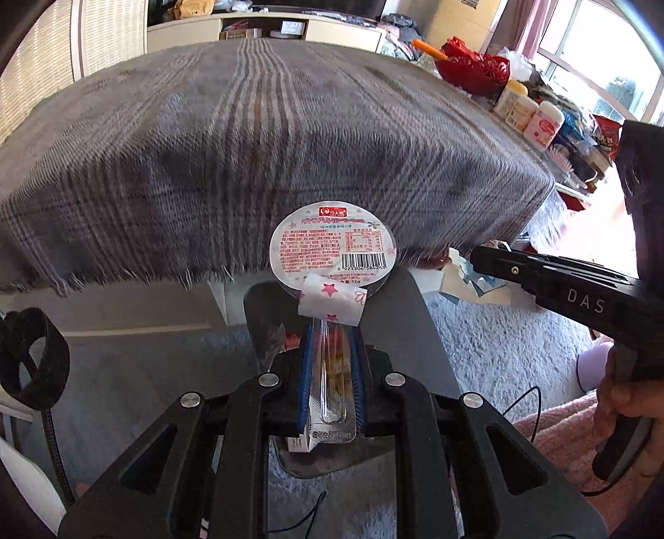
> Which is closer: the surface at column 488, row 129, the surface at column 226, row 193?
the surface at column 226, row 193
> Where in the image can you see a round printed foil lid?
column 333, row 248
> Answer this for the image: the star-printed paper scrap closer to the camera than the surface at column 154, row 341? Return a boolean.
true
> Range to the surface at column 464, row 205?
243 mm
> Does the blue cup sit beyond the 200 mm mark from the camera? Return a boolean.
I'd need a view that shows the blue cup, and this one doesn't.
